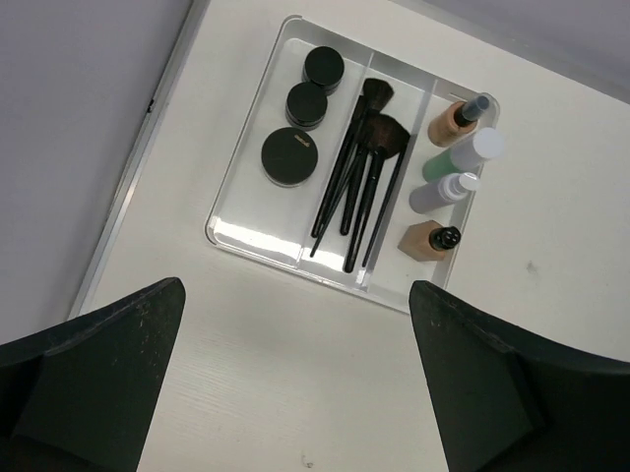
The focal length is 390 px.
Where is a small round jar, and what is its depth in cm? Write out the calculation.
Location: (325, 66)
Endpoints: (306, 57), (340, 78)
Size in pixels = sqrt((340 - 306)^2 + (78 - 57)^2) = 40 px
Real size: about 4.4 cm
Depth = focal length * real size / size in pixels = 390 * 4.4 / 40 = 42.9 cm
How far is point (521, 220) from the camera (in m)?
0.477
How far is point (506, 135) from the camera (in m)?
0.482
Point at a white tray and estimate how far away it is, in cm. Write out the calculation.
Location: (261, 220)
Endpoints: (316, 280), (398, 61)
Size in pixels = sqrt((398 - 316)^2 + (280 - 61)^2) = 234 px
Real size: about 27.6 cm
Depth = focal length * real size / size in pixels = 390 * 27.6 / 234 = 46.0 cm
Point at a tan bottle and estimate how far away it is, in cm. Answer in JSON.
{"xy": [458, 120], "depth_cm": 41.1}
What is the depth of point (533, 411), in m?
0.067
